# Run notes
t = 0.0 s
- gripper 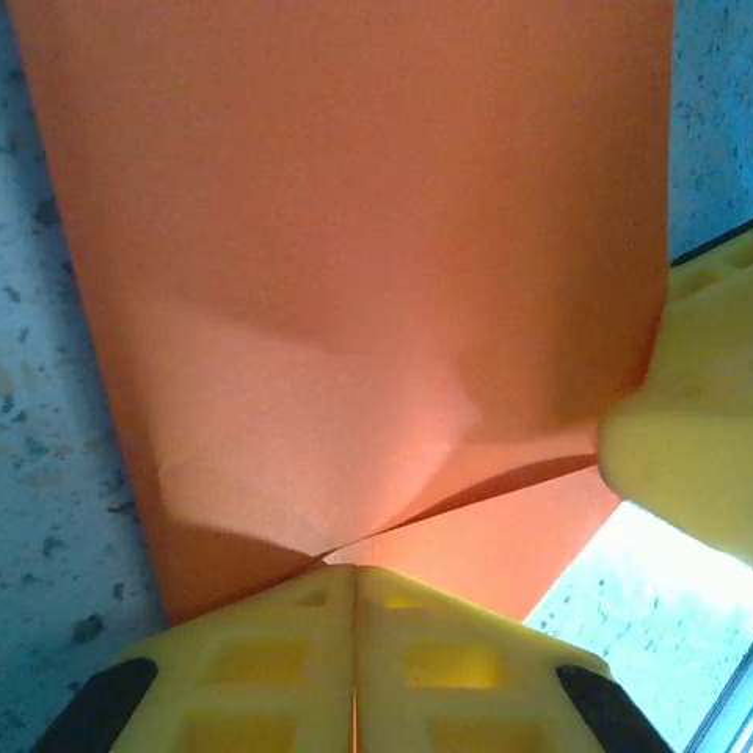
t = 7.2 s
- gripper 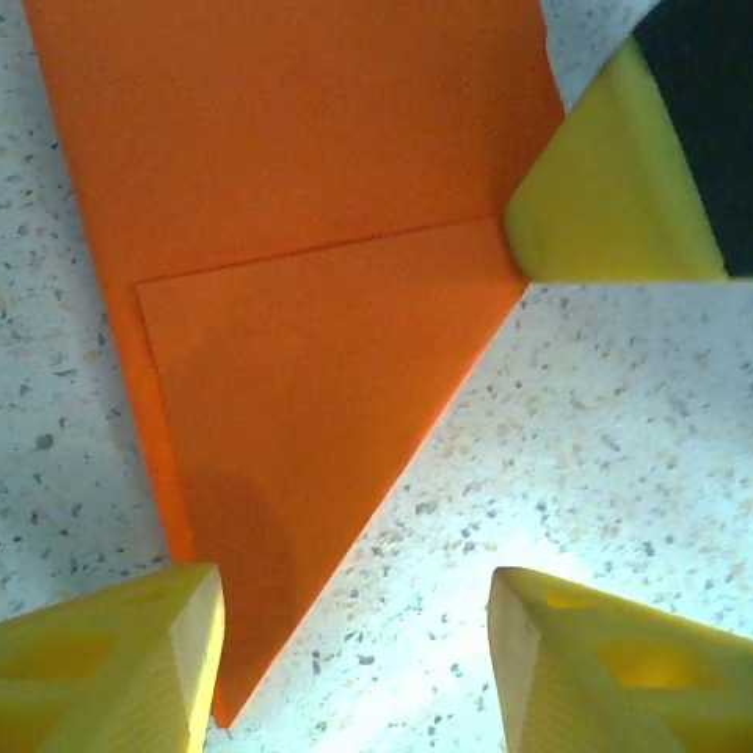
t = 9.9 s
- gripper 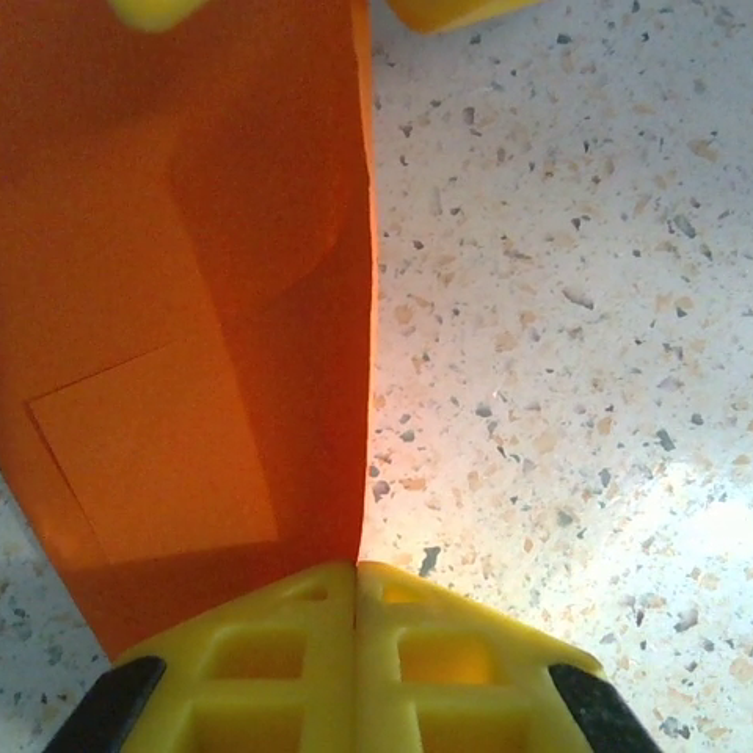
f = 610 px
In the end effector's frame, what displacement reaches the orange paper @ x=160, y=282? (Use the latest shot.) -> left: 3.3 cm; up: 4.0 cm; forward: 3.1 cm
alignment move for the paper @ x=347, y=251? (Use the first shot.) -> left: 0.1 cm; up: 5.1 cm
